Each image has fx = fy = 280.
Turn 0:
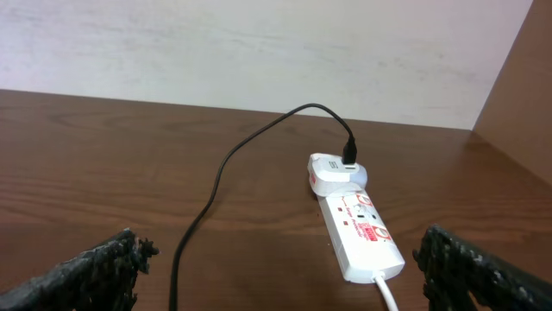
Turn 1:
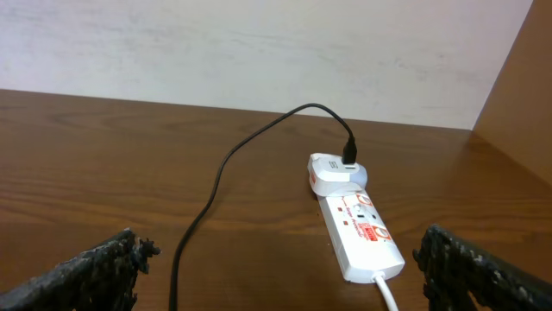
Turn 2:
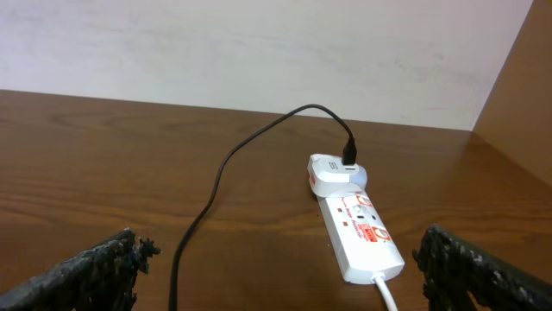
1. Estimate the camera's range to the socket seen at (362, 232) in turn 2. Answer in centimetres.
30.2cm.
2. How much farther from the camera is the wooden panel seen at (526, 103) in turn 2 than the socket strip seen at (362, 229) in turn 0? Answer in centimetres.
22.7cm.
